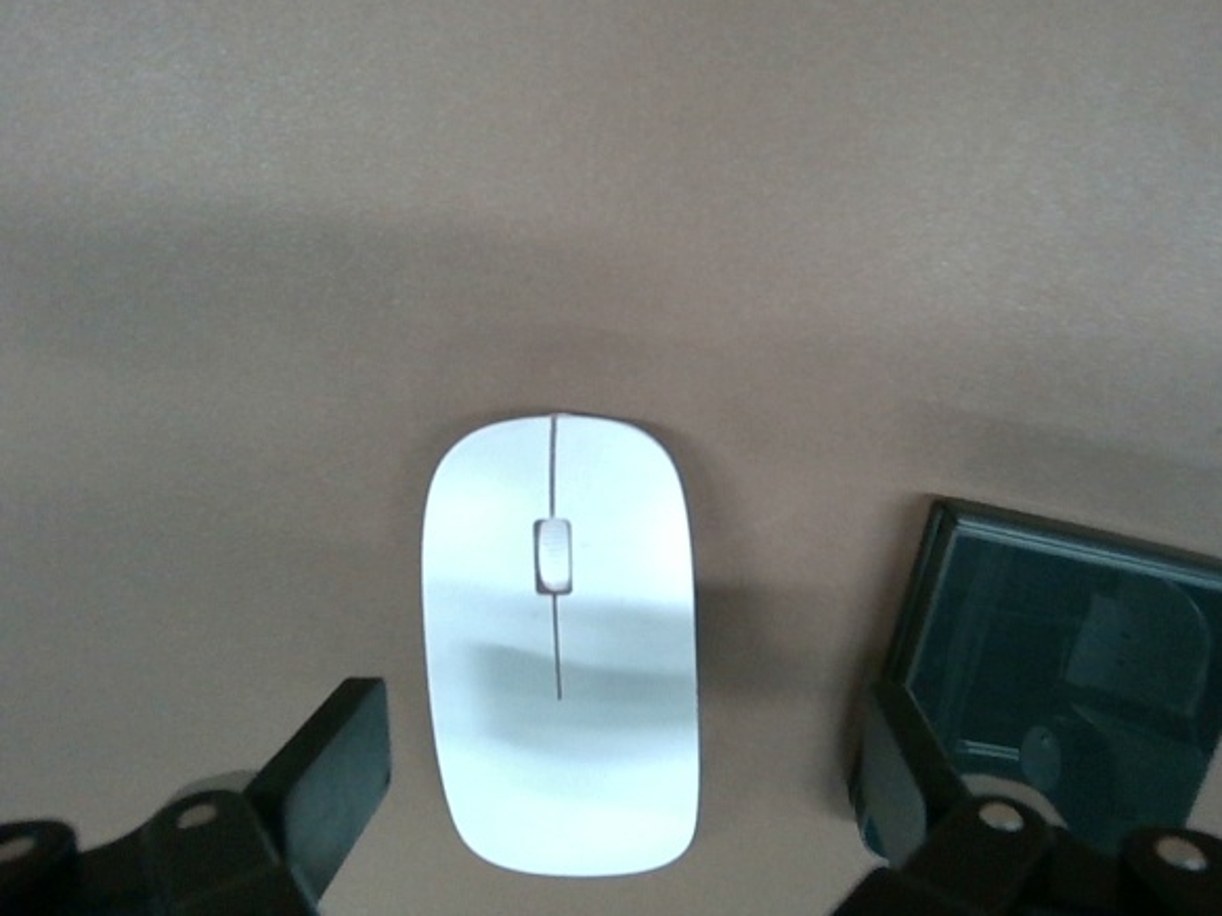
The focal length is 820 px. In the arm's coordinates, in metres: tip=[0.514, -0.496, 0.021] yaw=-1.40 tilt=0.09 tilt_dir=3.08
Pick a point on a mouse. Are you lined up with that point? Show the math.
Mouse: pixel (560, 663)
Where the gripper would land: (626, 729)
Gap right in the picture ≈ -0.013 m
Gap up in the picture ≈ 0.014 m
Picture right, in the arm's axes = (cos(yaw), sin(yaw)) = (cos(-1.40), sin(-1.40)) = (0.170, -0.985)
Picture up, in the arm's axes = (-sin(yaw), cos(yaw)) = (0.985, 0.170)
Move = gap right × picture right + gap up × picture up = -0.013 × (0.170, -0.985) + 0.014 × (0.985, 0.170) = (0.012, 0.015) m
Goal = tip + move = (0.514, -0.496) + (0.012, 0.015) = (0.526, -0.481) m
Distance to move = √(0.012² + 0.015²) = 0.019 m
Lined up (within 0.02 m)? 0.019 < 0.02, so yes
